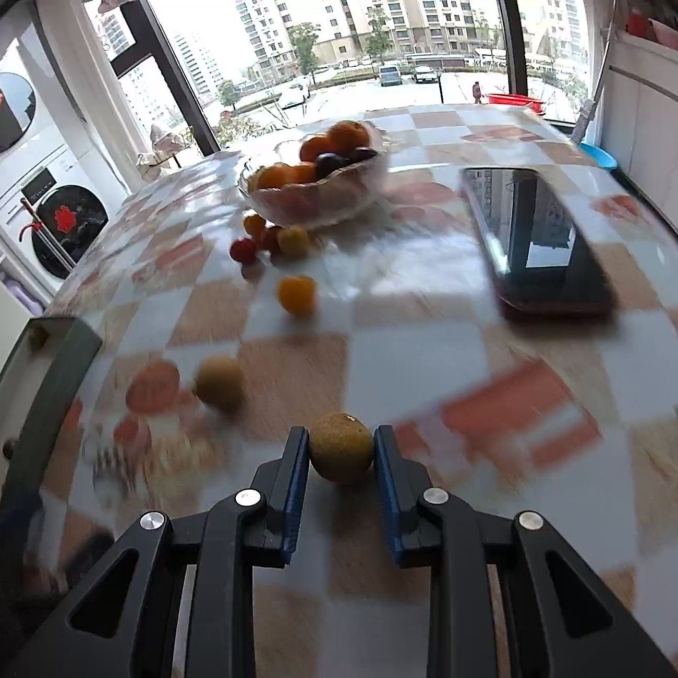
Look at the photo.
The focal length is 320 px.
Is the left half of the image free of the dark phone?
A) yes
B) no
A)
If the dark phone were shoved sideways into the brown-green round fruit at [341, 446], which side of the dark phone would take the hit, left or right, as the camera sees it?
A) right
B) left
B)
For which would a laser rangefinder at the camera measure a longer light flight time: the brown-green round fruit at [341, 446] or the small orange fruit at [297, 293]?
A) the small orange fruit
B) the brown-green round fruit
A)
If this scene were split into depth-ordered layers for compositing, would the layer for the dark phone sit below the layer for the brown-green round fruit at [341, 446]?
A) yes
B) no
A)
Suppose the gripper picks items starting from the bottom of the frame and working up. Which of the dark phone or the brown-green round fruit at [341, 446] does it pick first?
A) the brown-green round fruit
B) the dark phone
A)
